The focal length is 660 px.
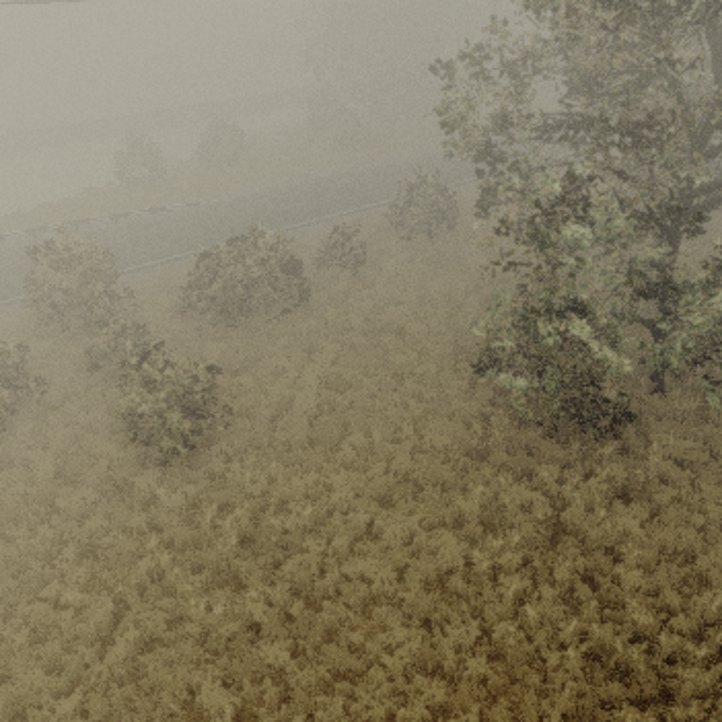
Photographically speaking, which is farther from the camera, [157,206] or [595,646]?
[157,206]

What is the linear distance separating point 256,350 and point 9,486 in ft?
26.9

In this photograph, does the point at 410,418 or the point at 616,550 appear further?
the point at 410,418

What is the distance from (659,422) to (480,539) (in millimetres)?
6096

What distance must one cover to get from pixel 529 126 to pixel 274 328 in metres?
10.9

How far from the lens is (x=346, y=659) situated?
11.5 m

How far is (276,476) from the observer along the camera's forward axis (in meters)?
16.3

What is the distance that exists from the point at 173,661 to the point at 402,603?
173 inches

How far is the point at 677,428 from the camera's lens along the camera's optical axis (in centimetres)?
1602

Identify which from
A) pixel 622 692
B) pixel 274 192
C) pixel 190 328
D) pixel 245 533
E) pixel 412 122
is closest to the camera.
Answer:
pixel 622 692

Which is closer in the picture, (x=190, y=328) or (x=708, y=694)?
(x=708, y=694)

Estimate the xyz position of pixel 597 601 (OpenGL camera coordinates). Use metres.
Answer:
(4.58, -4.67, -12.53)

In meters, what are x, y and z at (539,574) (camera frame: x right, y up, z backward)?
(3.52, -4.21, -12.75)

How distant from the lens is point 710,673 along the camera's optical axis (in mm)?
10890

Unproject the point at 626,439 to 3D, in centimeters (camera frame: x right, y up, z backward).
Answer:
(672, -199, -1644)

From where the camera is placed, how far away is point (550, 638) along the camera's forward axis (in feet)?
38.2

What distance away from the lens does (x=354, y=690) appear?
1125 cm

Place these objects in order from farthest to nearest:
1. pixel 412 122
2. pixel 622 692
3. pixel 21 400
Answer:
pixel 412 122, pixel 21 400, pixel 622 692

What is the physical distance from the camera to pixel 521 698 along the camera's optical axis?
11004 millimetres
